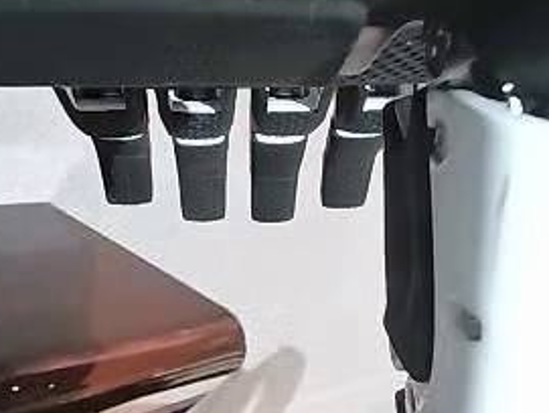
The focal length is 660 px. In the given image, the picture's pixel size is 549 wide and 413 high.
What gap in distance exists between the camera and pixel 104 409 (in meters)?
0.429

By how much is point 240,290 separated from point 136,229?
8.31 inches

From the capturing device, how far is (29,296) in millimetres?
485

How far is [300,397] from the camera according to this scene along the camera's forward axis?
111.0cm

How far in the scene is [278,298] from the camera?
3.402ft

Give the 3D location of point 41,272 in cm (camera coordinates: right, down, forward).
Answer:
(-19.8, 5.6, 53.4)

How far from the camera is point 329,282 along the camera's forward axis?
112.4 cm

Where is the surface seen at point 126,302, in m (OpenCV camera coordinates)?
(-0.119, 0.077, 0.503)

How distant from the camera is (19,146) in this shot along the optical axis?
28.22 inches

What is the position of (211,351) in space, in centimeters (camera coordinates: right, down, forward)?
(-5.0, 11.2, 48.7)

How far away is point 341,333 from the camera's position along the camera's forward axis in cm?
116.9

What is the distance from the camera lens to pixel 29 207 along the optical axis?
2.333 ft

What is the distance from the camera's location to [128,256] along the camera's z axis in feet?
1.984

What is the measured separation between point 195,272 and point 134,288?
0.384 metres
